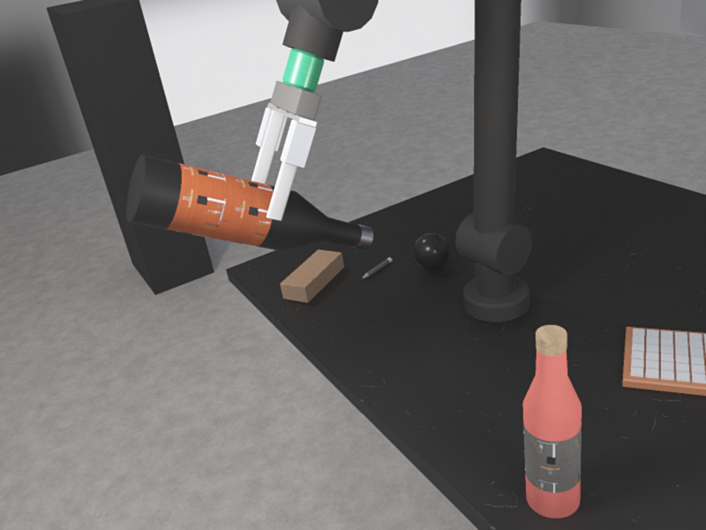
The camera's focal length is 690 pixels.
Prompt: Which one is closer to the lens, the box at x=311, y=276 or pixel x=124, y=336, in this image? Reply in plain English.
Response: When the box at x=311, y=276 and pixel x=124, y=336 are compared by distance to the camera, the closer is the box at x=311, y=276.

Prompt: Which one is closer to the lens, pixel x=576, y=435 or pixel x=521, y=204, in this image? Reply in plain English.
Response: When pixel x=576, y=435 and pixel x=521, y=204 are compared by distance to the camera, the closer is pixel x=576, y=435.

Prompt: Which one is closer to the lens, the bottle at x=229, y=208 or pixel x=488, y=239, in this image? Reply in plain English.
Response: When the bottle at x=229, y=208 and pixel x=488, y=239 are compared by distance to the camera, the closer is the bottle at x=229, y=208.

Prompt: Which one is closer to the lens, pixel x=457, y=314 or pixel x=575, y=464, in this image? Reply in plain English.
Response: When pixel x=457, y=314 and pixel x=575, y=464 are compared by distance to the camera, the closer is pixel x=575, y=464.

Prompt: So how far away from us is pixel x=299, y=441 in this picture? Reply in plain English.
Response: Along the camera's viewing axis, pixel x=299, y=441 is 2043 mm out.

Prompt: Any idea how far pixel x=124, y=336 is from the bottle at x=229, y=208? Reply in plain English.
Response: Pixel x=124, y=336 and the bottle at x=229, y=208 sit about 2105 mm from each other.

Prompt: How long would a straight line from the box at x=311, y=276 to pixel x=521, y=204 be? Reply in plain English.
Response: From the box at x=311, y=276 to pixel x=521, y=204 it is 515 mm.

